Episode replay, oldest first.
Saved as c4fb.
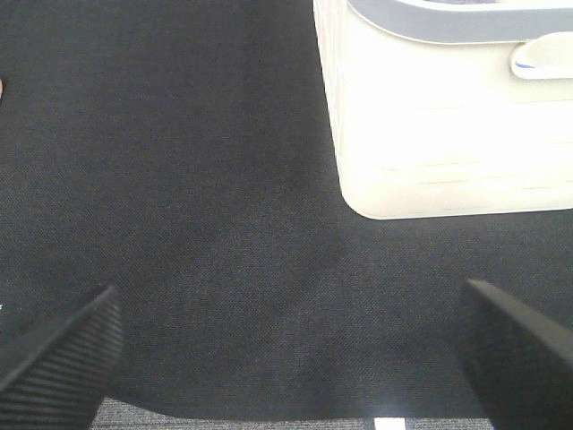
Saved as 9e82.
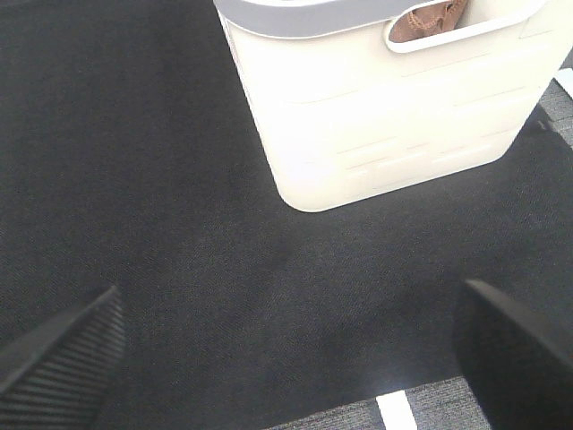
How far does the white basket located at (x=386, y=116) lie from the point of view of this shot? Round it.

About 29 centimetres from the camera.

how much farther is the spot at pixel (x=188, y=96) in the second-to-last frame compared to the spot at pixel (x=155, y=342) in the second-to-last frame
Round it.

About 14 centimetres further away.

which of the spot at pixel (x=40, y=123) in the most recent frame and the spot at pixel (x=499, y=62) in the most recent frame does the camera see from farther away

The more distant is the spot at pixel (x=40, y=123) in the most recent frame.

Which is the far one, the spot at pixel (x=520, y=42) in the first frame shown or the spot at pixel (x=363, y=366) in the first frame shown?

Looks like the spot at pixel (x=363, y=366) in the first frame shown.

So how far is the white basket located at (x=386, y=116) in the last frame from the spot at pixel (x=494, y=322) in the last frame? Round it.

~21 centimetres

